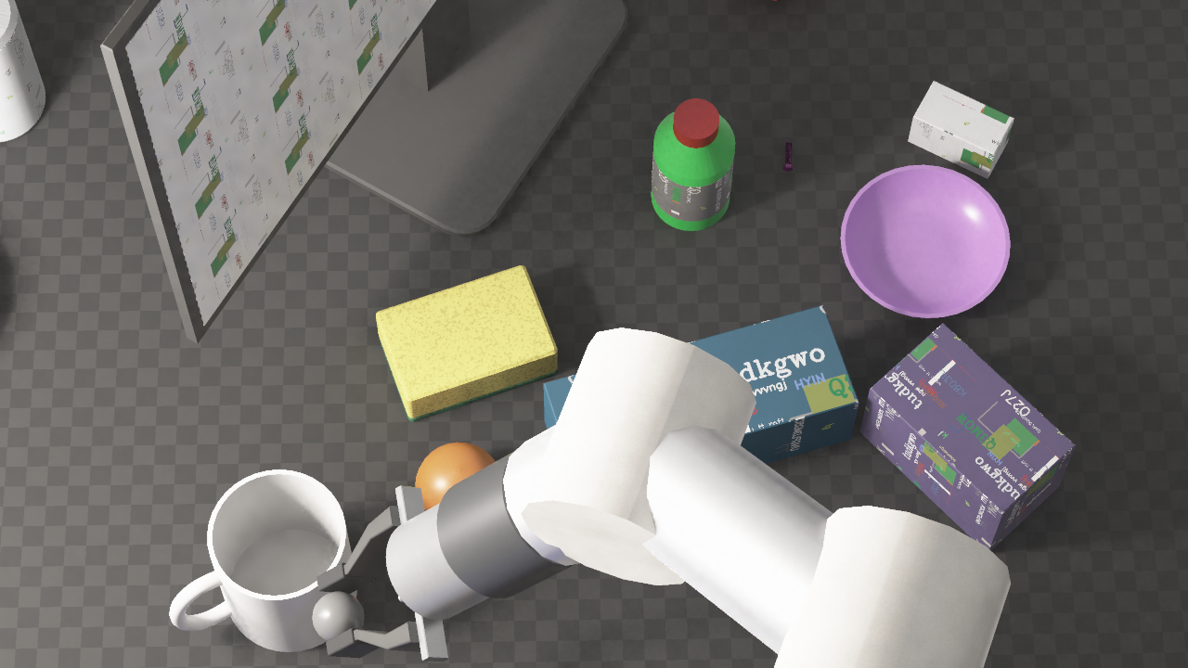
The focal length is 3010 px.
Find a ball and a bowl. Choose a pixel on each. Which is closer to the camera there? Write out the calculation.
Ball: at (337, 614), depth ≈ 177.5 cm
Bowl: at (925, 241), depth ≈ 204.5 cm
Compare the depths: 177.5 < 204.5
Closer to the camera: ball
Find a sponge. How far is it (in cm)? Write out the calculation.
Position in the image: (467, 343)
Edges: (390, 368), (544, 317)
Apparent size = √((544 - 390)² + (368 - 317)²) = 162 px
Real size ≈ 10.7 cm
Depth = focal length · real size / apparent size = 3010 · 10.7 / 162 = 198.8 cm
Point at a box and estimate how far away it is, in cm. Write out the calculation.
Position in the image: (961, 129)
Edges: (918, 109), (1002, 149)
Apparent size = √((1002 - 918)² + (149 - 109)²) = 93 px
Real size ≈ 6.4 cm
Depth = focal length · real size / apparent size = 3010 · 6.4 / 93 = 207.1 cm
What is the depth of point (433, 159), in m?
2.06
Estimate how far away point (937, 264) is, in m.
2.04
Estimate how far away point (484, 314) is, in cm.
198.4
